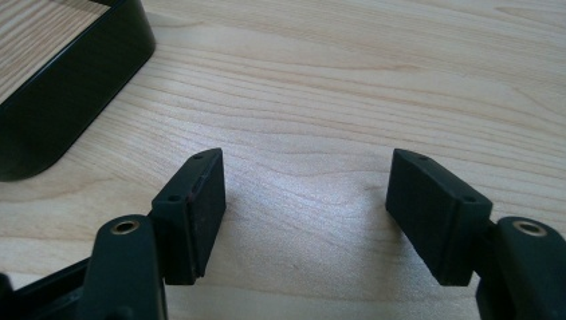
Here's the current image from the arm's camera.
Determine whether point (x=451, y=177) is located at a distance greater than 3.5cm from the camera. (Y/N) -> Y
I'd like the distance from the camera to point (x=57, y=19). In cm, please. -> It's roughly 14.3cm from the lens.
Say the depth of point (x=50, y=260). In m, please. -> I'd estimate 0.094m.
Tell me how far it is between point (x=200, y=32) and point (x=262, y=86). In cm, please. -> About 4.9cm, straight-line.
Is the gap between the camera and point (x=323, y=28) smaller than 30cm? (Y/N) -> Y
